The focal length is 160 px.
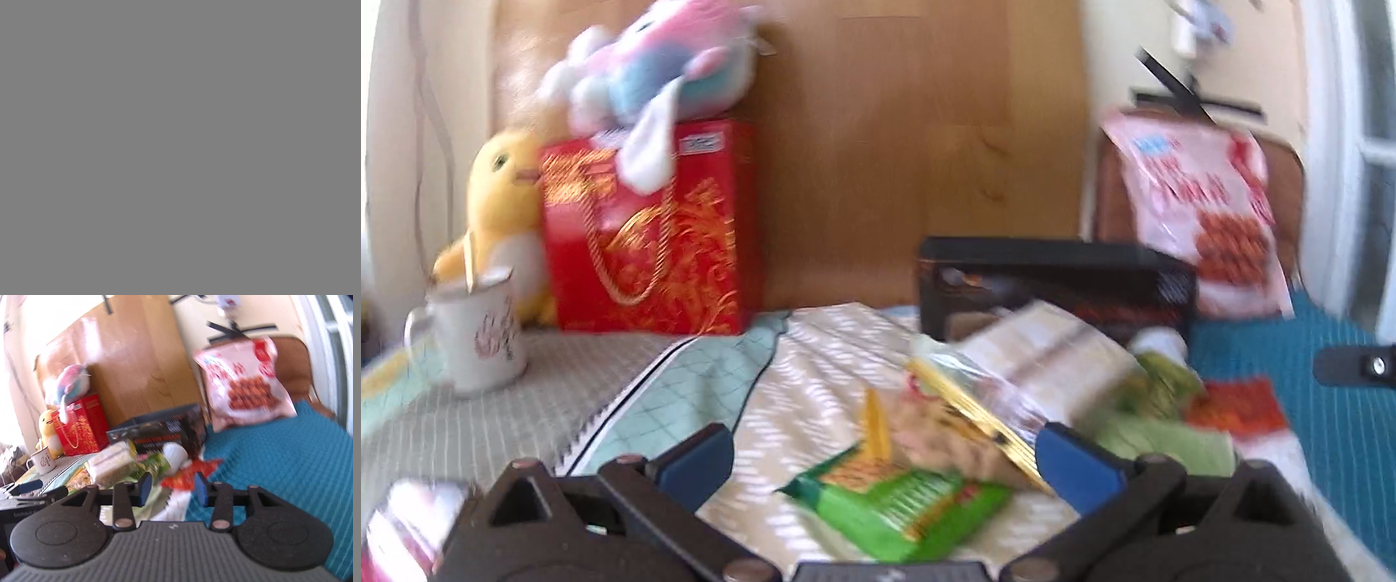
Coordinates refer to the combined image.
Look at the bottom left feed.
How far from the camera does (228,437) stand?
1.055ft

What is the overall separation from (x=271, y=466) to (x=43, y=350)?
0.950m

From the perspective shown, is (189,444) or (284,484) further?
(189,444)

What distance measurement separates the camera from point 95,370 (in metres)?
0.519

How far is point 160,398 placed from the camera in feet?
1.688

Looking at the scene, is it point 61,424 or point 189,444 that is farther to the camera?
point 61,424

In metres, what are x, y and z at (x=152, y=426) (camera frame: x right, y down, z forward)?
(-0.035, -0.019, 0.302)

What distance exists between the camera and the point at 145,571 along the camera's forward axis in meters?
0.034

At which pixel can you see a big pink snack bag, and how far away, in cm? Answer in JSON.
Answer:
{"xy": [242, 385], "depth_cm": 33.0}

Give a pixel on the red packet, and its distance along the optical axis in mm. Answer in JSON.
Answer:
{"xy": [188, 474], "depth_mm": 242}

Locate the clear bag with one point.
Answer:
(110, 466)

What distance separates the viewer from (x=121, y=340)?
453mm

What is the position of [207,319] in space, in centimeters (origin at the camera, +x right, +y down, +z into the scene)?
(10.7, -34.2, 38.7)

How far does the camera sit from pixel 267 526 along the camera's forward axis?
0.048m

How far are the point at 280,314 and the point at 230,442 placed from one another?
0.448 metres

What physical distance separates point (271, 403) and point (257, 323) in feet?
0.868

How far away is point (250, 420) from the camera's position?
1.089ft

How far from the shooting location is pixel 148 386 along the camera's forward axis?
1.636 feet

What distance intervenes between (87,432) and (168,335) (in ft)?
1.323

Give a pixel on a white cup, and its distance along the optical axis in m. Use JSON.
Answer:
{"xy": [175, 455], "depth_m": 0.275}

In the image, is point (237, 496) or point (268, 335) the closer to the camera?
point (237, 496)
